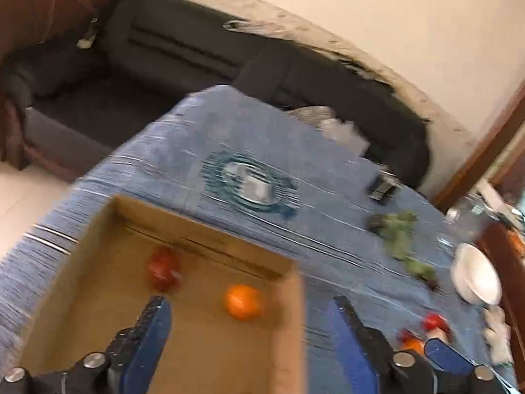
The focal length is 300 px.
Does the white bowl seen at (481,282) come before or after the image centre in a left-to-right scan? after
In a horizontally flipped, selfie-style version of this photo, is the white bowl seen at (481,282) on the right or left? left
